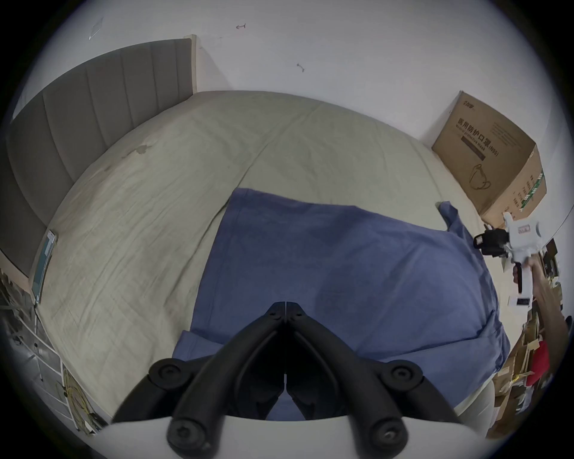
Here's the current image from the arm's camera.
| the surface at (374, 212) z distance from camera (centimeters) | 26.1 |
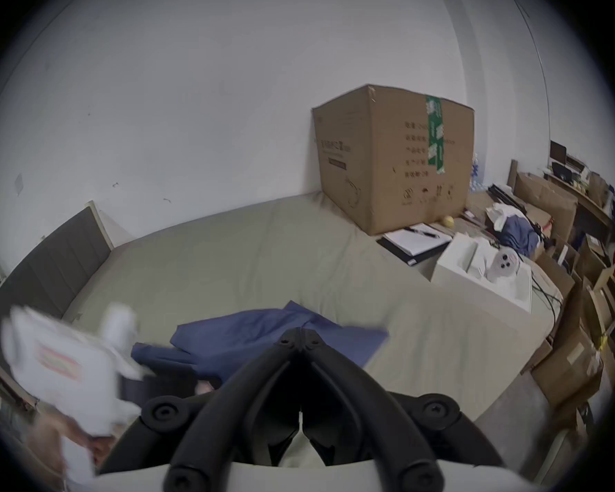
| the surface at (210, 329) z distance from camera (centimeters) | 37.9 |
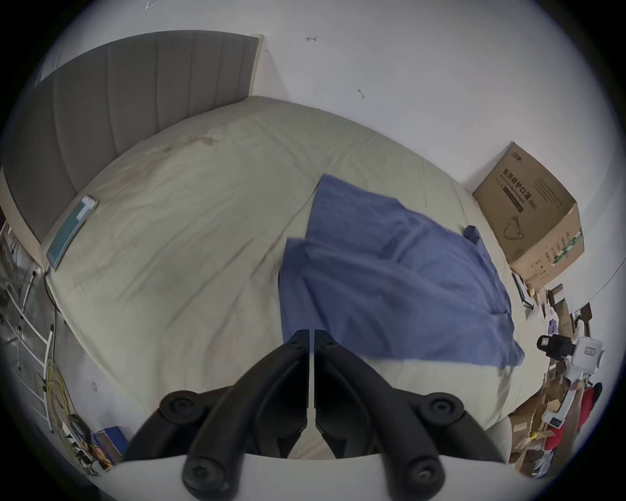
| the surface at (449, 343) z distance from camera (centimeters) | 23.0 |
